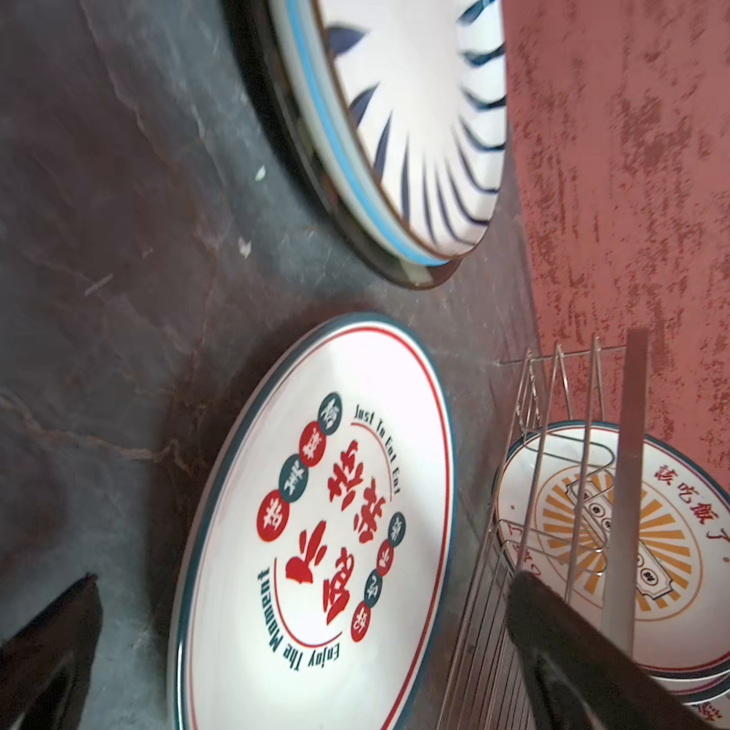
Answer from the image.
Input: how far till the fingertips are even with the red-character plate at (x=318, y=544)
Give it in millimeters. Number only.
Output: 66
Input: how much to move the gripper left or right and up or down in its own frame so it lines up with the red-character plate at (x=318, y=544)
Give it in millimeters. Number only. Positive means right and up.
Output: (+8, -59)
